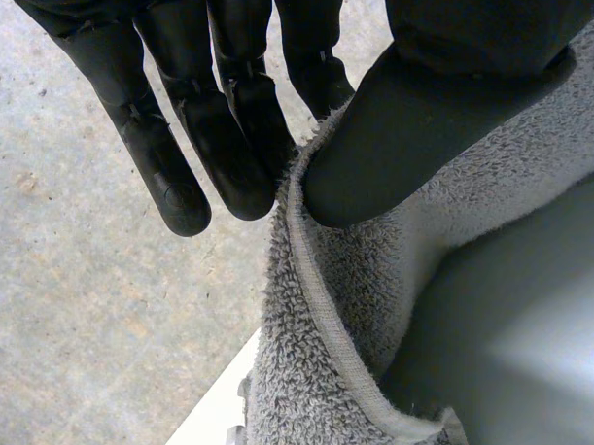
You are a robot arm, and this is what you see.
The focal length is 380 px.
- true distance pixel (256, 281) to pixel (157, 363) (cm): 20
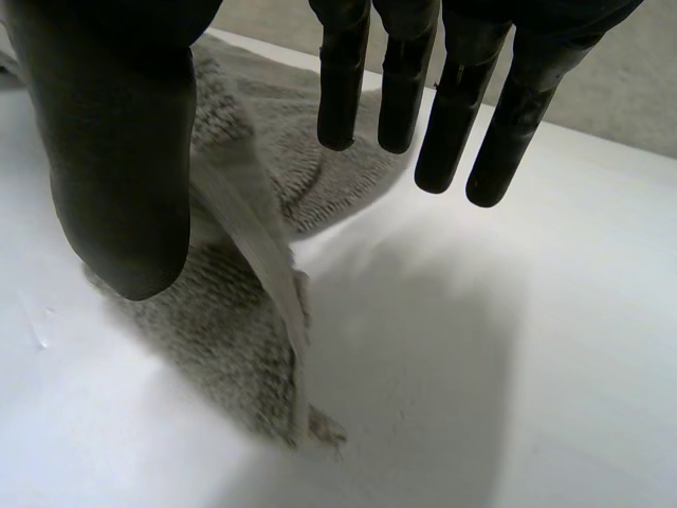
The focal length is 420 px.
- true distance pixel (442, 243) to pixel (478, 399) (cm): 14
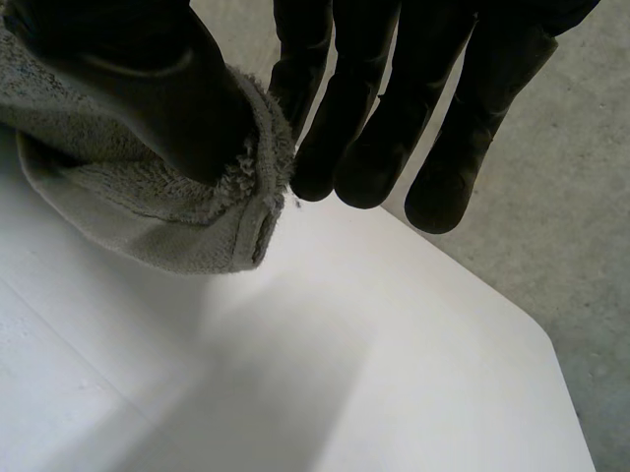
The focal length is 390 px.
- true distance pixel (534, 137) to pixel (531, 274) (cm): 21
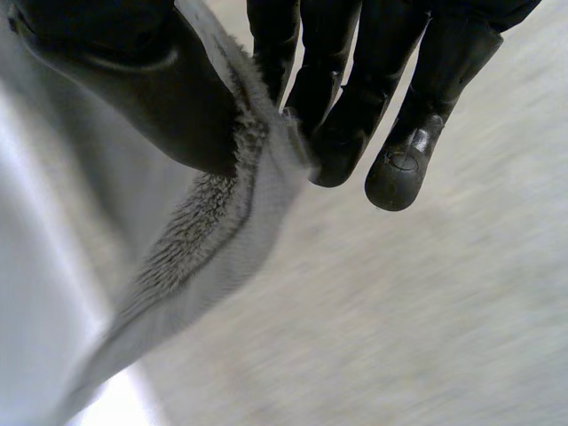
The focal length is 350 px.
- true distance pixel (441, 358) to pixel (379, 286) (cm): 14
